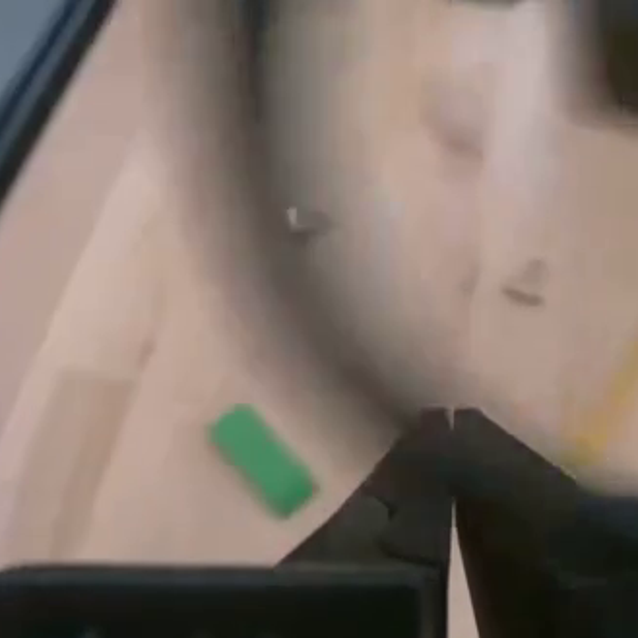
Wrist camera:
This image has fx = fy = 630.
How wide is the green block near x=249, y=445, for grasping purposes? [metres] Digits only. 0.020
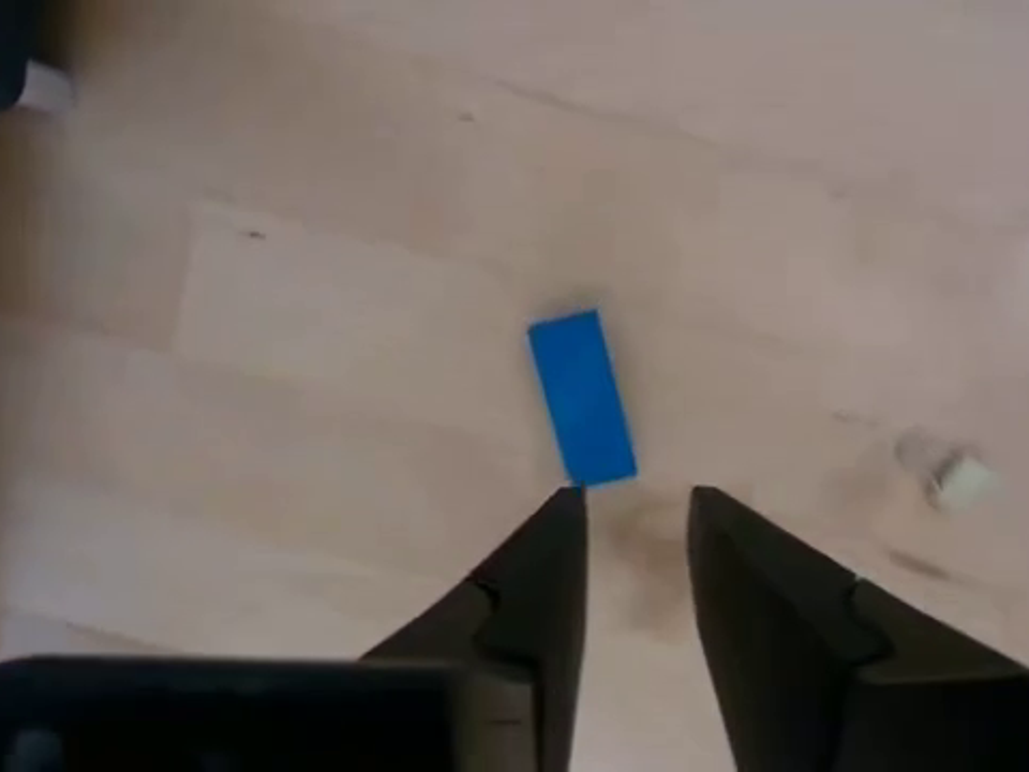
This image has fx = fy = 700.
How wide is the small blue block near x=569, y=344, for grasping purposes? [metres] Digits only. 0.018
